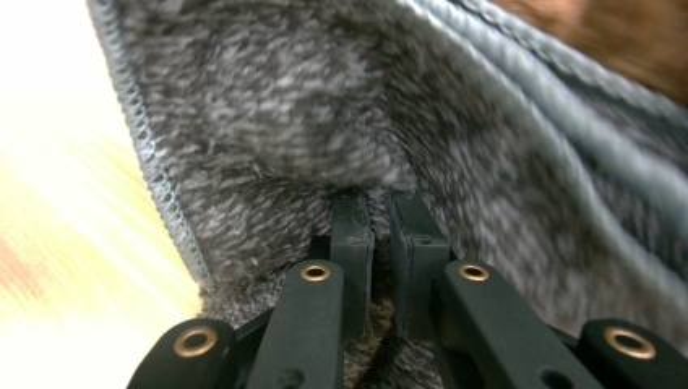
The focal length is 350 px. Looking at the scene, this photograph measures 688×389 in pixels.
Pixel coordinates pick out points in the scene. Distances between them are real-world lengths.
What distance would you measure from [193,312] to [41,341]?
53mm

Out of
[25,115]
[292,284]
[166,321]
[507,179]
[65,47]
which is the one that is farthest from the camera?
[65,47]

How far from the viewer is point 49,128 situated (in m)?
0.178

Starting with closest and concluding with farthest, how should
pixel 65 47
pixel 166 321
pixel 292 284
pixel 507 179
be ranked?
pixel 292 284 → pixel 507 179 → pixel 166 321 → pixel 65 47

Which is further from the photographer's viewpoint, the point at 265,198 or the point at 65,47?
the point at 65,47

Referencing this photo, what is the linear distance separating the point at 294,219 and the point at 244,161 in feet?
0.071

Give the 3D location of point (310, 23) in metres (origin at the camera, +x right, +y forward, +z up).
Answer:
(-0.008, 0.086, 0.042)

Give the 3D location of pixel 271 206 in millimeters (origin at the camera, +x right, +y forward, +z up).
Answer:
(-20, 97, -3)

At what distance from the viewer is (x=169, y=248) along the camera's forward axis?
154 mm

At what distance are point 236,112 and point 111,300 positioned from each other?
0.106 m

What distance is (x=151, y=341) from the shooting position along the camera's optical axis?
5.28 inches

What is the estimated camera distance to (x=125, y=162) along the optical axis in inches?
6.83

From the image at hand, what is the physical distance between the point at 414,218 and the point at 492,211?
0.024m

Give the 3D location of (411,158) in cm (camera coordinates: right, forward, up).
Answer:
(2.0, 10.4, 1.1)

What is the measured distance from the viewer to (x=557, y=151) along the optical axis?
0.082 metres

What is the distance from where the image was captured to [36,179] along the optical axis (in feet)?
0.533

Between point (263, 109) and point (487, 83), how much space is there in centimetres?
5.4

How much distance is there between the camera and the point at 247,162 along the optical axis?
0.091 meters

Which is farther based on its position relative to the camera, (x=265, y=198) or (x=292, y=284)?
(x=265, y=198)

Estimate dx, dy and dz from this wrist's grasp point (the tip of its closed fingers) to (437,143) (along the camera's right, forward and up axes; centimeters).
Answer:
(1.7, -1.6, 2.0)

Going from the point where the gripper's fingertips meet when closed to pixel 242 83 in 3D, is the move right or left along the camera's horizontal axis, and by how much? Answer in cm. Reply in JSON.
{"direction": "left", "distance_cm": 3.3}

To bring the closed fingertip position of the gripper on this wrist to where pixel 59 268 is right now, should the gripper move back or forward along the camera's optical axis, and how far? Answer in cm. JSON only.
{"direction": "forward", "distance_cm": 3.1}

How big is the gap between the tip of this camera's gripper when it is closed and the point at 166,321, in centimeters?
9.4

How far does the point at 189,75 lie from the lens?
80 millimetres

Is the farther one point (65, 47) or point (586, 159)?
point (65, 47)

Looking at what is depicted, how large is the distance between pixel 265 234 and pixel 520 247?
0.225 ft

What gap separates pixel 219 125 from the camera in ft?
0.281
